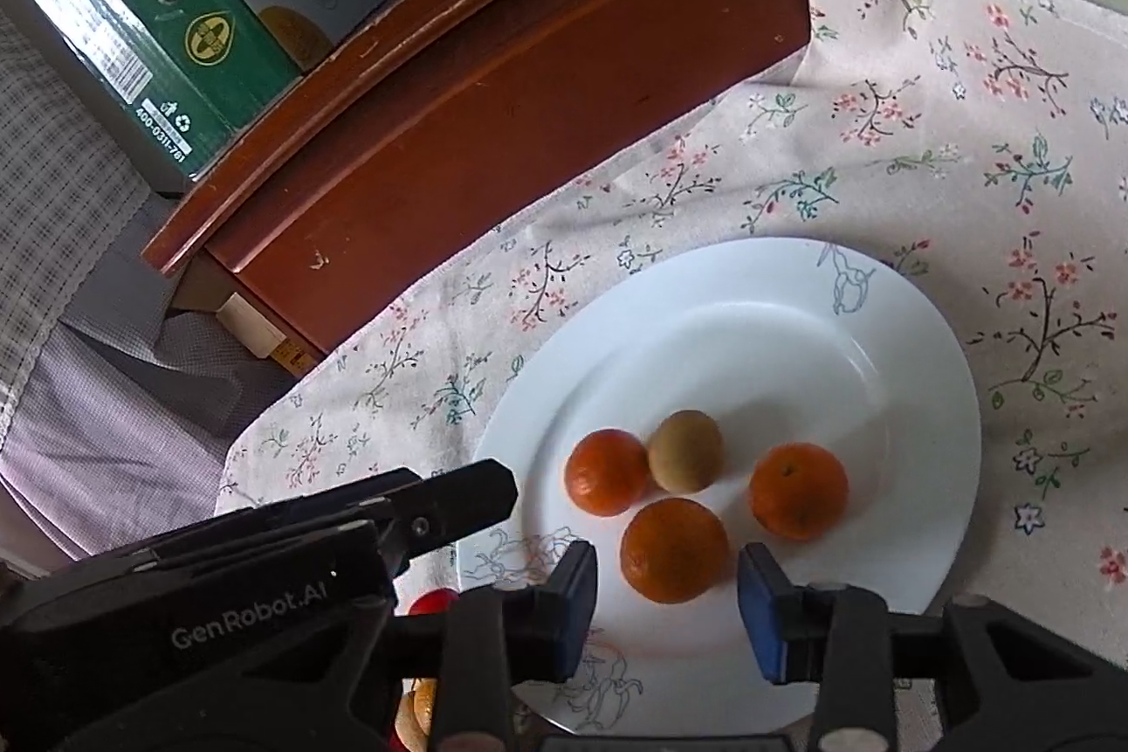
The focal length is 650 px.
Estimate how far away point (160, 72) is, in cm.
25.0
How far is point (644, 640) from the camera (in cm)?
20.7
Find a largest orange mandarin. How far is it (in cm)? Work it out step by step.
Position in the image: (675, 549)
Edge pixels: (620, 568), (725, 533)
Size in the image = √((725 − 620)² + (568 − 533)²) = 111 px
True size ≈ 3.5 cm
Depth = focal length × true size / size in the image = 650 × 3.5 / 111 = 20.5 cm
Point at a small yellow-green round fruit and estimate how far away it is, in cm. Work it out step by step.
Position in the image: (685, 451)
Edge pixels: (673, 413), (699, 492)
Size in the image = √((699 − 673)² + (492 − 413)²) = 83 px
True size ≈ 2.9 cm
Depth = focal length × true size / size in the image = 650 × 2.9 / 83 = 22.7 cm
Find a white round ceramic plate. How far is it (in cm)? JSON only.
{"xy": [897, 307], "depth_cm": 22.1}
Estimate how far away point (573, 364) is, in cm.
29.3
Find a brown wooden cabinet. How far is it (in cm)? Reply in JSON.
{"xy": [539, 63], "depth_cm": 32.2}
